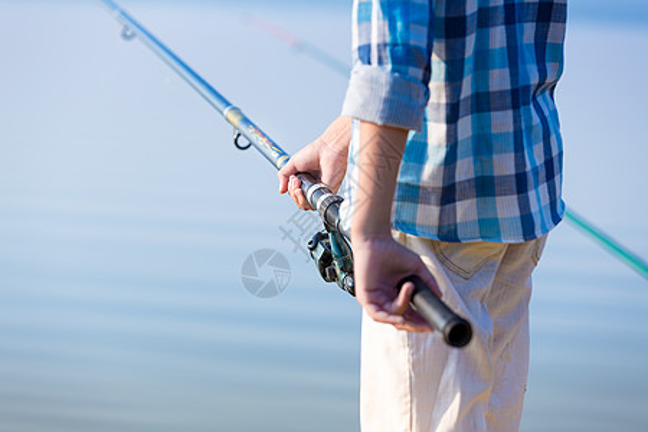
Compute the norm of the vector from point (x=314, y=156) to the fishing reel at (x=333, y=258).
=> Around 0.16 m, point to point.
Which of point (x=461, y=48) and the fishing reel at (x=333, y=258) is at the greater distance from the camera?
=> The farther one is the fishing reel at (x=333, y=258).
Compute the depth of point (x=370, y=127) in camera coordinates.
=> Roughly 1.36 m.
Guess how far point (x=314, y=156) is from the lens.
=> It's 1.85 m away.
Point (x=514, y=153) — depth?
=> Close to 1.51 m.
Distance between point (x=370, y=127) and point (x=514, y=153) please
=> That's roughly 0.23 m.
